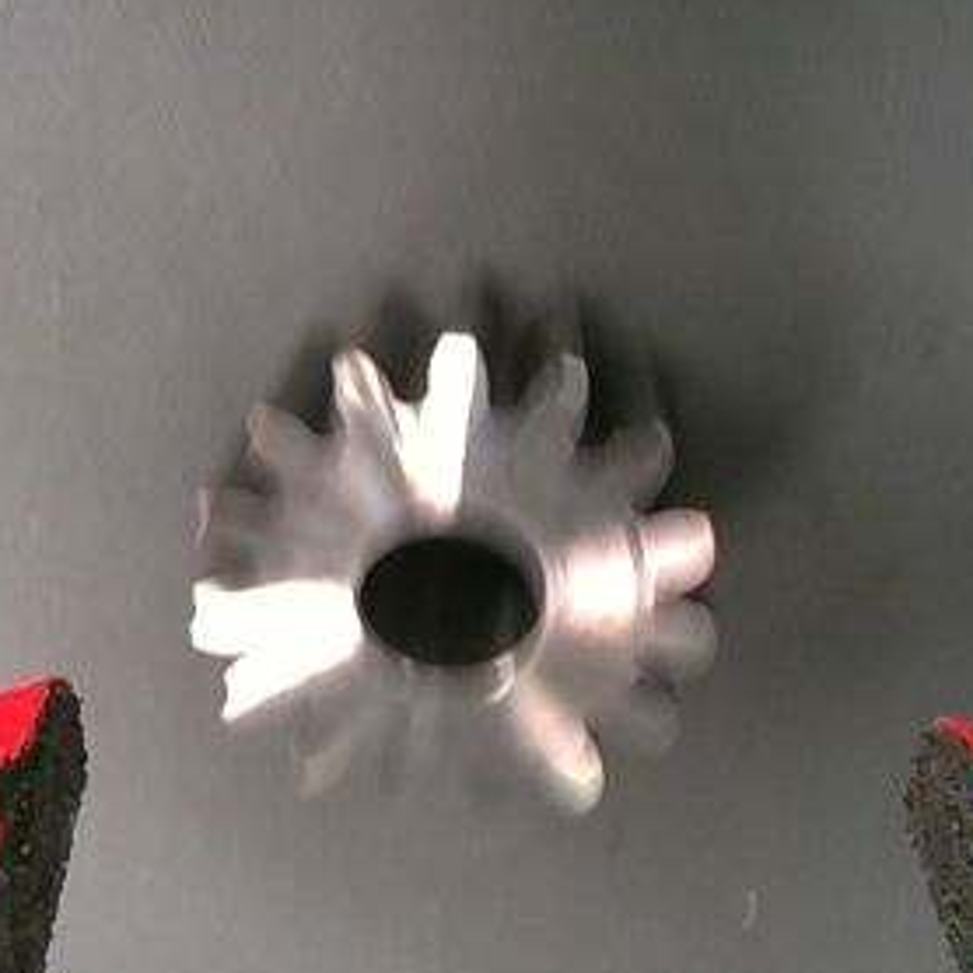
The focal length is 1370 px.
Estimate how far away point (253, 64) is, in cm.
12.0
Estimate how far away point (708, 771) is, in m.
0.140
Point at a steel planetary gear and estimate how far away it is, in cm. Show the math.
Location: (439, 575)
Endpoints: (205, 545), (693, 589)
Apparent size = √((693 − 205)² + (589 − 545)²) = 490 px
Physical size ≈ 4.2 cm
Depth = focal length × physical size ÷ apparent size = 1370 × 4.2 ÷ 490 = 11.7 cm
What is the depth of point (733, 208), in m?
0.120
